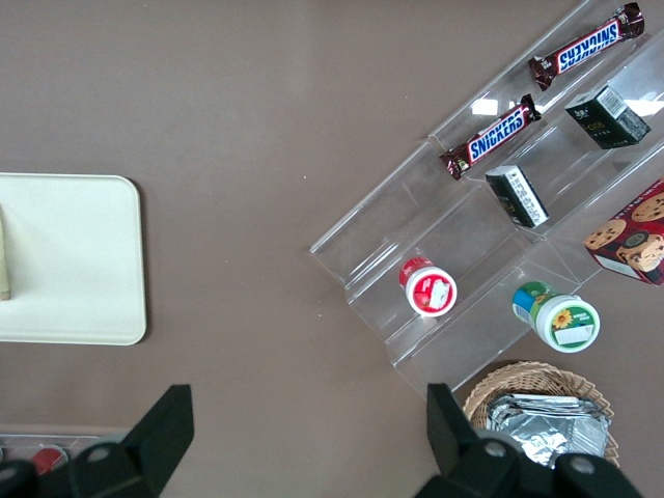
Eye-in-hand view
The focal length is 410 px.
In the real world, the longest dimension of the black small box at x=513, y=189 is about 0.077 metres.
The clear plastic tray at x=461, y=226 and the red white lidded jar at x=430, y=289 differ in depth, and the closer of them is the red white lidded jar.
